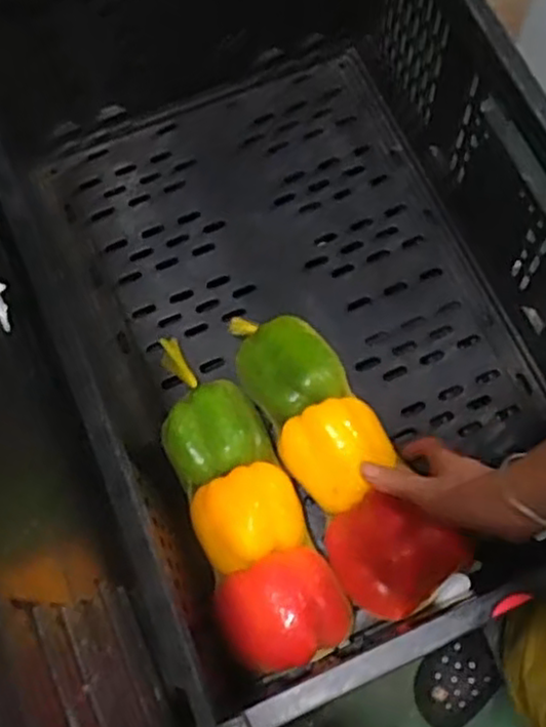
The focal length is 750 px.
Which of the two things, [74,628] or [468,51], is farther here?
[468,51]

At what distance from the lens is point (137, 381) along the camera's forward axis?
2.312 ft

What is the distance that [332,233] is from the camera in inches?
29.78

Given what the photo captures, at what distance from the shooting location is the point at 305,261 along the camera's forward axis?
0.750 metres

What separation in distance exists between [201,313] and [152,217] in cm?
12.0

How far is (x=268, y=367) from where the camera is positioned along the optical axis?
630 millimetres

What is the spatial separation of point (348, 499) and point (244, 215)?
331mm

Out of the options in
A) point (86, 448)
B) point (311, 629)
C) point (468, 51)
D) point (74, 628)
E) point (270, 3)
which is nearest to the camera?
point (74, 628)

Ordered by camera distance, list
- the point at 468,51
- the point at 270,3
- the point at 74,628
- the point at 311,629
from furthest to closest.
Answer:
the point at 270,3, the point at 468,51, the point at 311,629, the point at 74,628

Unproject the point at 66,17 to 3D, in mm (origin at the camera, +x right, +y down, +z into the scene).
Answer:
(-189, -315, 714)

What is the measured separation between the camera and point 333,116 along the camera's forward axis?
0.797 meters

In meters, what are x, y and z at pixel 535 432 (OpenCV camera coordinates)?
(0.239, 0.063, 0.672)

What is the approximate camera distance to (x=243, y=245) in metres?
0.758

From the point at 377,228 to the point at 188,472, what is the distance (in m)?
0.316

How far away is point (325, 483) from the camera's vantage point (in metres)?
0.599

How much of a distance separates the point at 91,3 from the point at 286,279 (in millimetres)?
309

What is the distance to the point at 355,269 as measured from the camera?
2.438 ft

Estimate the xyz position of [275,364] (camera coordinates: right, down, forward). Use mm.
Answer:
(2, 2, 630)

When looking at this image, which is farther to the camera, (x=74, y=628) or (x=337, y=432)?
(x=337, y=432)

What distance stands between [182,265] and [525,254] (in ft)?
1.068

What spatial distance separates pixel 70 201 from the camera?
79.8 cm

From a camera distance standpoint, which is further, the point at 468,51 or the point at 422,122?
the point at 422,122

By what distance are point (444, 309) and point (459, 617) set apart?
36.6 cm
